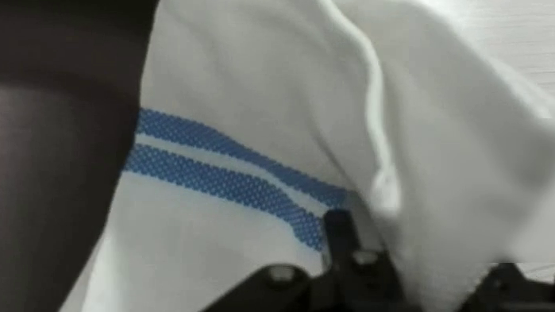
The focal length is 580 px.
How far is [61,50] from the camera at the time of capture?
0.709 ft

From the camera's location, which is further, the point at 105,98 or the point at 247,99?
the point at 105,98

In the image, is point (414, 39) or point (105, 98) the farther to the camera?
point (105, 98)

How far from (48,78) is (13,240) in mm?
61

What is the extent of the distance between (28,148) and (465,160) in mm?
159

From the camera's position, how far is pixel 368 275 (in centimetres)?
12.2

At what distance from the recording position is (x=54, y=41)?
0.701 feet

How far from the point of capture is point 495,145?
0.428 feet

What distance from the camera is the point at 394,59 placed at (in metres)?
0.148

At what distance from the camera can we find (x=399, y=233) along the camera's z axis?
13.8 centimetres

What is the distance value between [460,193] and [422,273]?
0.067 ft

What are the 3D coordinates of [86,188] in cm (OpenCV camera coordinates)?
(-7.2, 1.2, 21.9)

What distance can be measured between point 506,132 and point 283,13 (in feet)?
0.214

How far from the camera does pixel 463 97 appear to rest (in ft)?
0.445

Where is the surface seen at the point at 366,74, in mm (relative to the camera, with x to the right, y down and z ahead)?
(22, -21, 147)

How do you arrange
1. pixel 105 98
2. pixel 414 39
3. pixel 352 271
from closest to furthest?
pixel 352 271 < pixel 414 39 < pixel 105 98

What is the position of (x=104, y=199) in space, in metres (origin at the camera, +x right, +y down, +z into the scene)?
(-0.065, 0.017, 0.220)

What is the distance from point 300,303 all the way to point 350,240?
35 millimetres

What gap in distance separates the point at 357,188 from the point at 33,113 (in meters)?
0.135

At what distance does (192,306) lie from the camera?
17.5cm

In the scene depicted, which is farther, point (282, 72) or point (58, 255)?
point (58, 255)

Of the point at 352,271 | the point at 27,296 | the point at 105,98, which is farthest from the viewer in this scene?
the point at 105,98

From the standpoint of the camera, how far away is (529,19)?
0.319 metres
